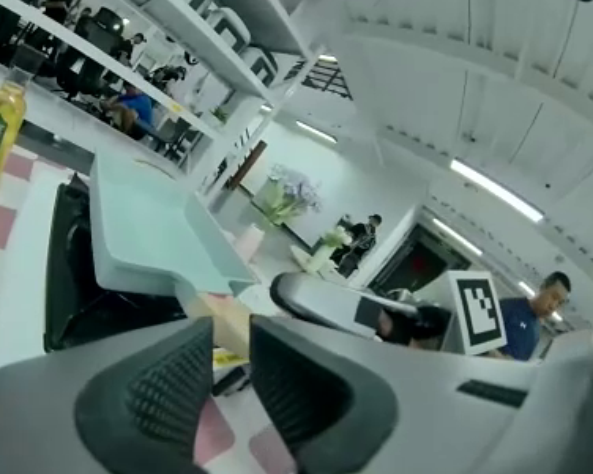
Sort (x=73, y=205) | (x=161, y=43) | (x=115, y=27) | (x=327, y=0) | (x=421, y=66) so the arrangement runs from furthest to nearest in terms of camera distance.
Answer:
(x=161, y=43) → (x=421, y=66) → (x=327, y=0) → (x=115, y=27) → (x=73, y=205)

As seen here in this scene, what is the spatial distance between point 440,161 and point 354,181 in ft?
5.85

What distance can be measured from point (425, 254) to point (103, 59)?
6.19 meters

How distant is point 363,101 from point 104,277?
3694mm

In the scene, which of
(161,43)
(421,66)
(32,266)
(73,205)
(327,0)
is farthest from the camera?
(161,43)

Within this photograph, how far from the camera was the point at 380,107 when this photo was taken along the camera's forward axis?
3320mm

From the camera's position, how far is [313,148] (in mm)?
5148

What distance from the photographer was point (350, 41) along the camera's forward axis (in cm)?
215.0

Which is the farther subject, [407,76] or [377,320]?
[407,76]

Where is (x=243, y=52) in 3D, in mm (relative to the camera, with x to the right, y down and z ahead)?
(-279, -1159, 1205)

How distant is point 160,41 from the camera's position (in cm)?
402.4

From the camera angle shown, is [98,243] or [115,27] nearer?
[98,243]

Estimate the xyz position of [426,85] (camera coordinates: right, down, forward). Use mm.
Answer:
(1539, -1600, 2296)

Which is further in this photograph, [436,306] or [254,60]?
[254,60]

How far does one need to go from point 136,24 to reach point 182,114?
592.2 centimetres

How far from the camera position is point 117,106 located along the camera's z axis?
186.5 centimetres

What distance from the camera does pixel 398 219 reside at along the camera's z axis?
4.50m

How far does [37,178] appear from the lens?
0.550 ft

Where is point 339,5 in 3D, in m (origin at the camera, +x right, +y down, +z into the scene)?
(0.565, -2.189, 1.723)

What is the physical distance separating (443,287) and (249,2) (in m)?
1.71

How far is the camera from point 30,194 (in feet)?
0.49

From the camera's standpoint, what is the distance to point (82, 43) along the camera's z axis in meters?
0.51

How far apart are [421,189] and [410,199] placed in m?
0.28
